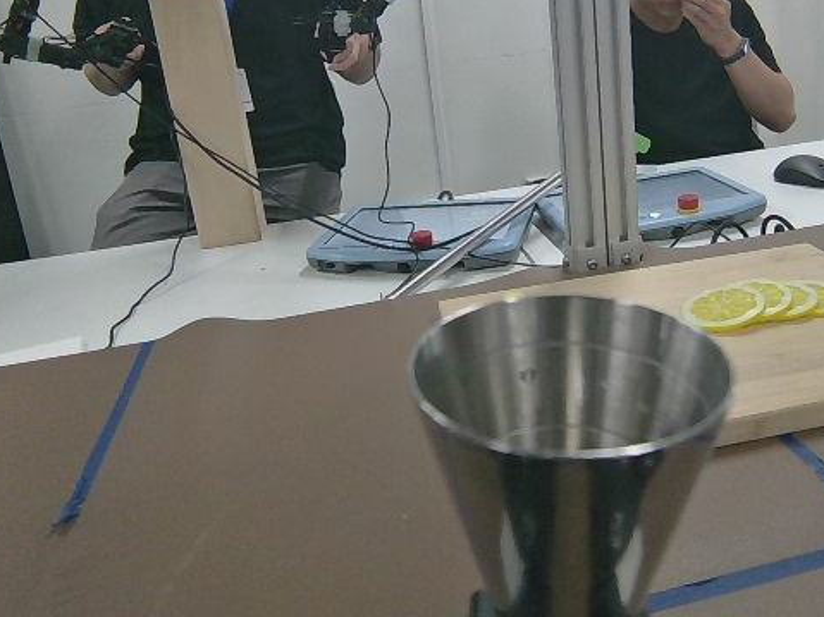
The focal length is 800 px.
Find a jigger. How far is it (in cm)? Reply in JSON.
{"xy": [575, 409], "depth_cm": 14.4}
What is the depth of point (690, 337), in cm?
12.9
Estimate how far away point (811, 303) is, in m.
0.566
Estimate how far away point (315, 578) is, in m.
0.383
